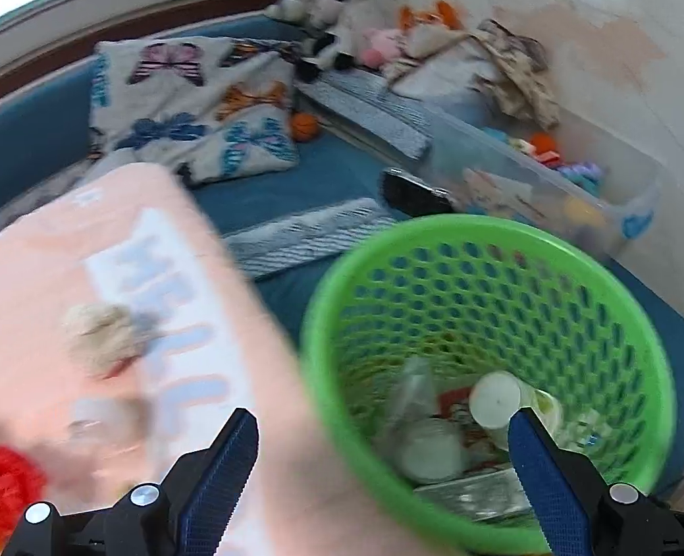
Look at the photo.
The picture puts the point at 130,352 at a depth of 24.6 centimeters.
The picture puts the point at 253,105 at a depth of 103.1 centimeters.
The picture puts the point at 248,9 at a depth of 124.6 centimeters.
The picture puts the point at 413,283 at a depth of 35.6 centimeters.
